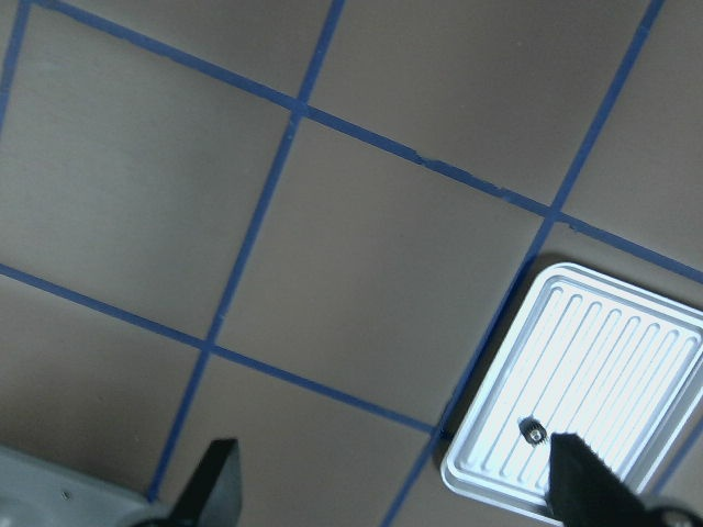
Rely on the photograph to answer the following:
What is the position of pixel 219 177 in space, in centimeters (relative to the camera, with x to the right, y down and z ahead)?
(-11.8, -7.6, 44.7)

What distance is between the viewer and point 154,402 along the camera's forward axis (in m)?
0.507

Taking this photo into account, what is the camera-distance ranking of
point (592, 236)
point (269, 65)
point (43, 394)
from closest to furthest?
1. point (269, 65)
2. point (592, 236)
3. point (43, 394)

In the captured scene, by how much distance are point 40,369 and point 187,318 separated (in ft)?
0.528

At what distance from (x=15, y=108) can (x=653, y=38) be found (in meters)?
0.534

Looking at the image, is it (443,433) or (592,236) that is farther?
(443,433)

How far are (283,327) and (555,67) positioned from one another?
0.326m

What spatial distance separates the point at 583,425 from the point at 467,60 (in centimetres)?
36.0

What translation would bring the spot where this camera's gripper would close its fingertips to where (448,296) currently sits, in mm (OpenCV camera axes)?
(76, -27, 311)

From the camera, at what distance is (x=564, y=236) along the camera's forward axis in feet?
1.490

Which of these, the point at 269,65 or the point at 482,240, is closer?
the point at 269,65

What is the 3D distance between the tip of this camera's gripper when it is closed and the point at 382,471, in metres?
0.392

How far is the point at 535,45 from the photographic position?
41.3 cm

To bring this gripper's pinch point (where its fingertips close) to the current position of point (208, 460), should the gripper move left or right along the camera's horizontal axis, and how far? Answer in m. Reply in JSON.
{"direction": "left", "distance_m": 0.049}

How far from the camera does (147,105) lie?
43.3 cm

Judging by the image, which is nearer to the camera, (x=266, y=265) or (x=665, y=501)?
(x=266, y=265)

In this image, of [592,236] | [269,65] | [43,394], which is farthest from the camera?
[43,394]

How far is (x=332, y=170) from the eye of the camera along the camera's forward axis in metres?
0.443

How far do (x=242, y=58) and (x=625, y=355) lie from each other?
43.6 centimetres

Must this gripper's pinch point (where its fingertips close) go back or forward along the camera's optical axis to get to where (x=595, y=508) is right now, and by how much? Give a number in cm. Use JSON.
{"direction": "back", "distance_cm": 4.3}

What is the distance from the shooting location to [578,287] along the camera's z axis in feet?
1.519

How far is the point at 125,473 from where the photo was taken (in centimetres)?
53.0

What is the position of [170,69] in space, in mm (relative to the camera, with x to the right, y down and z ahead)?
(-152, -162, 425)

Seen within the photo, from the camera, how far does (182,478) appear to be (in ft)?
1.736

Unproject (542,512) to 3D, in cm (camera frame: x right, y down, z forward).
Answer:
(19.3, 25.6, 52.4)

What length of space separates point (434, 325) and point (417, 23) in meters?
0.261

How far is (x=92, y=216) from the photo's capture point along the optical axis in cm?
46.0
